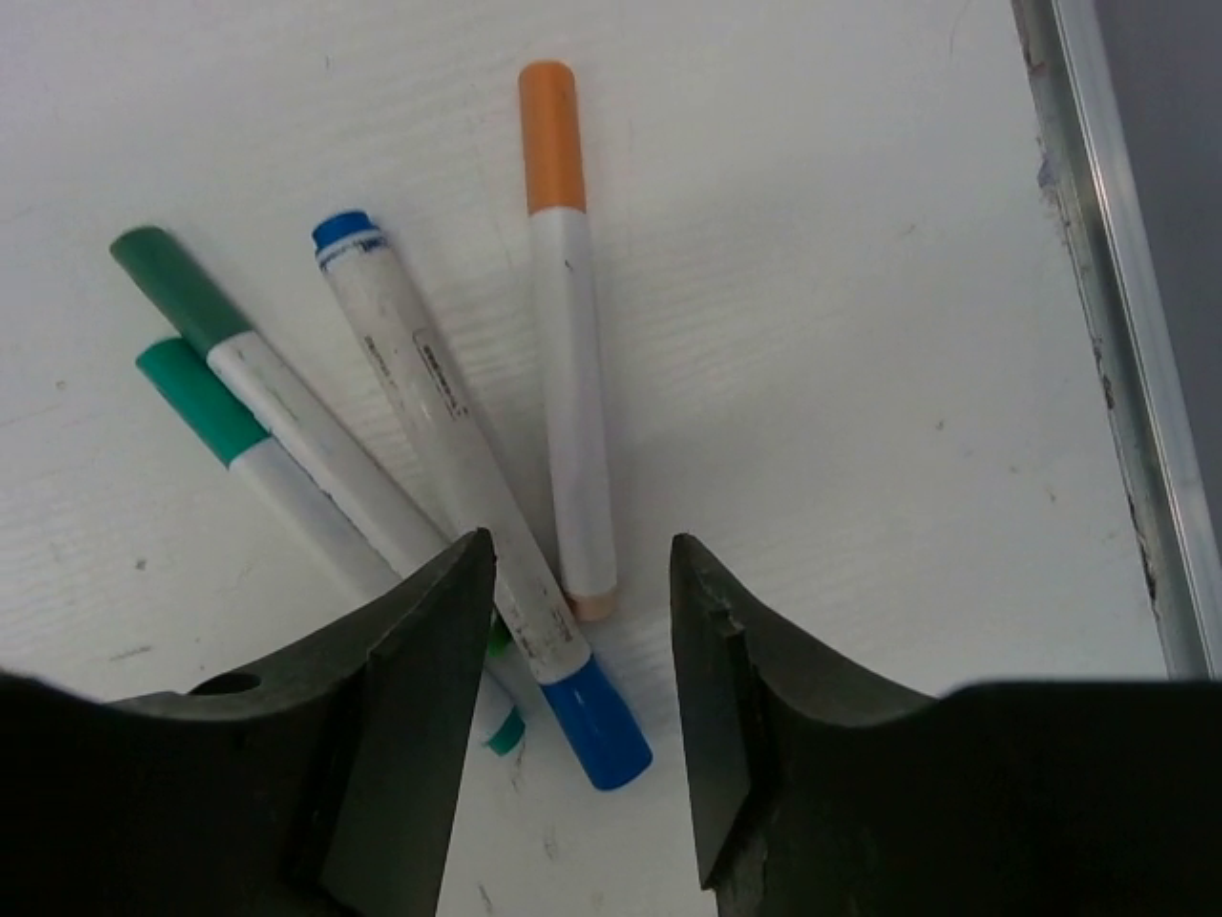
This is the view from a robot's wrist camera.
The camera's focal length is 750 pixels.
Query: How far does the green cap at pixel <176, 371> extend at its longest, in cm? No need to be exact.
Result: Approximately 3 cm.
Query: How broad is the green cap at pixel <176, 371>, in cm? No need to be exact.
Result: About 1 cm across.
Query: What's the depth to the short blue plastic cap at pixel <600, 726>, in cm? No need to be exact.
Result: It's 18 cm away.
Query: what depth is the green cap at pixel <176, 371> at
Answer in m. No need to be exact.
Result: About 0.16 m from the camera.
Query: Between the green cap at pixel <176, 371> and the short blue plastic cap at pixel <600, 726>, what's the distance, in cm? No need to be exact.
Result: Approximately 12 cm.
